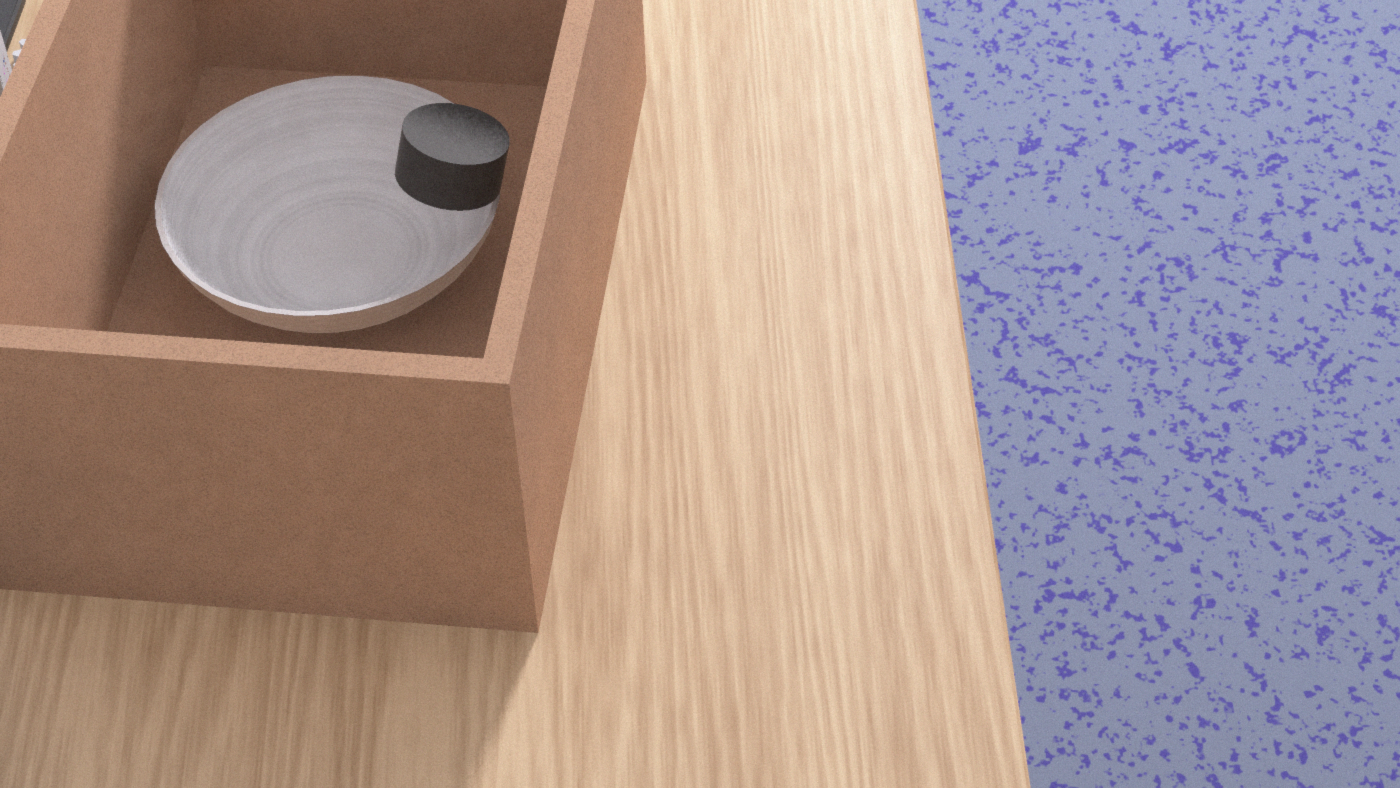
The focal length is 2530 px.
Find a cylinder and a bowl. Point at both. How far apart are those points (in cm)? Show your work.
Cylinder: at (451, 156), depth ≈ 123.6 cm
Bowl: at (311, 209), depth ≈ 133.3 cm
Offset in the image plane ≈ 8.5 cm
Depth offset = 133.3 - 123.6 = 9.7 cm
Total distance = sqrt(offset in the image plane^2 + depth offset^2) = sqrt(8.5^2 + 9.7^2) = 12.9 cm
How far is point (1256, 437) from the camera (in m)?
2.134
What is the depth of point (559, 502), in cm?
119.2
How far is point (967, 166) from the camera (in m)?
2.363
